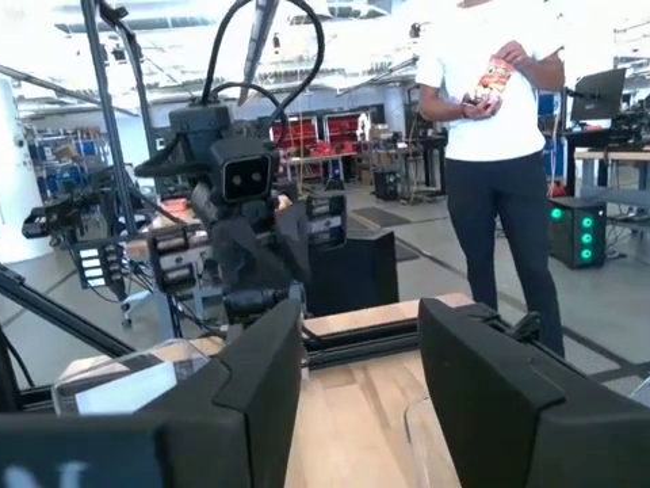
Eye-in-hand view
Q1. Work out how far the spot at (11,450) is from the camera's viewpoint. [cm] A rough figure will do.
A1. 3

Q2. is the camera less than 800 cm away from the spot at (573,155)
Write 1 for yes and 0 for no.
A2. 1

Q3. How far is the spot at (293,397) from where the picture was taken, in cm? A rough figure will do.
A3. 9

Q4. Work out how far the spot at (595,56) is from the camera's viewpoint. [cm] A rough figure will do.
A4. 446

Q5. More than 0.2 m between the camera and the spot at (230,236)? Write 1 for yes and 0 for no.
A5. 1

